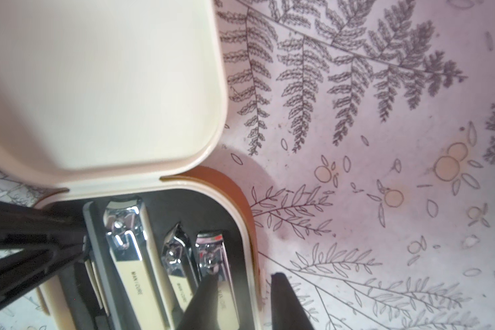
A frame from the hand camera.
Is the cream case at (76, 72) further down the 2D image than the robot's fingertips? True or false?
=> False.
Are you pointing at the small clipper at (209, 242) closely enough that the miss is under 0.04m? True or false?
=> true
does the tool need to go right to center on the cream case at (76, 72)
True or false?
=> false
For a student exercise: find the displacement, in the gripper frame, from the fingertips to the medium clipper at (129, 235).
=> Travel 0.047m to the left, 0.022m up and 0.006m forward.
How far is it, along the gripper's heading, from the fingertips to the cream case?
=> 0.021m from the fingertips.
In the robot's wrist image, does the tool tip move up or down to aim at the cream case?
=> Shift up, then it points at the cream case.
